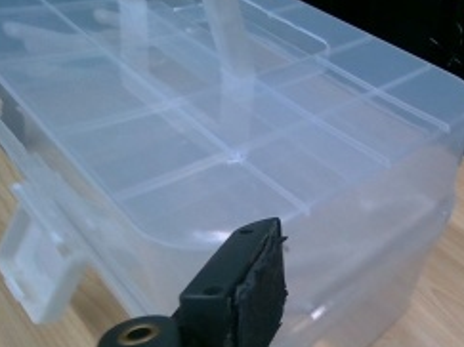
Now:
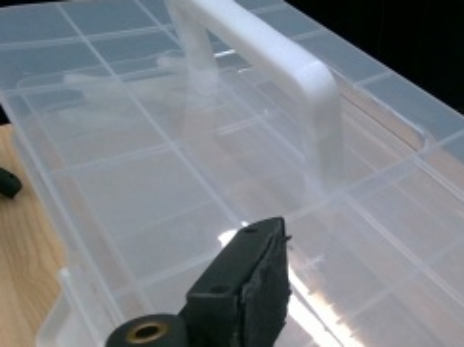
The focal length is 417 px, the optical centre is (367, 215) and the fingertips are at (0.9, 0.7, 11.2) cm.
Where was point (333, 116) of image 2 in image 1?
out of view
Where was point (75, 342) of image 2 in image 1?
[34, 257]
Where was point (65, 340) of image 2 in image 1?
[24, 257]
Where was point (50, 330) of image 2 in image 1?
[9, 247]
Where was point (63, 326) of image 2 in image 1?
[21, 243]
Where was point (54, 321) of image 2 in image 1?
[13, 235]
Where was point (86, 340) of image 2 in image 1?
[43, 249]
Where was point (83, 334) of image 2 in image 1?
[43, 242]
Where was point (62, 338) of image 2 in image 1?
[20, 256]
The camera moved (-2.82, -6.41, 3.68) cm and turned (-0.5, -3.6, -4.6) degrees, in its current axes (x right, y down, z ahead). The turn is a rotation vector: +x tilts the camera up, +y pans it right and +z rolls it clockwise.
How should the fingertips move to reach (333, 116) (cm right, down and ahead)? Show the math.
Same point in image 1: out of view, so can't triangulate
Depth by eye ~ 14.5 cm
Right of the camera = (x - centre x) * depth / focal length = (333 - 367) * 14.5 / 417 = -1.2 cm
Down from the camera = (y - centre y) * depth / focal length = (116 - 215) * 14.5 / 417 = -3.4 cm
From the fingertips = (right, down, depth) - fingertips = (-1.2, -3.4, 14.5) - (0.9, 0.7, 11.2) = (-2.1, -4.1, 3.3) cm
Between the fingers? no
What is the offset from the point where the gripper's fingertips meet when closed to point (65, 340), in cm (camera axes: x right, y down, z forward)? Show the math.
Same point in image 1: (24, 257)
Lens distortion: small
Without the rotation = (24, 257) rotated by (0.5, 3.6, 4.6) degrees = (64, 226)
Disparity in y = 226 - 340 = -114 px
Pixels from centre = 226 - 215 = 11 px
Depth = (focal length * move down - pixels from centre * move ahead) / disparity = (417 * (-6.41) - 11 * 3.68) / (-114) = (-2672.97 - 40.48) / (-114) = -2713.45 / (-114) = 23.8 cm
Right of the camera ~ -17.4 cm
Down from the camera ~ 7.3 cm
From the fingertips = (right, down, depth) - fingertips = (-17.4, 7.3, 23.8) - (0.9, 0.7, 11.2) = (-18.3, 6.6, 12.6) cm
Between the fingers? no
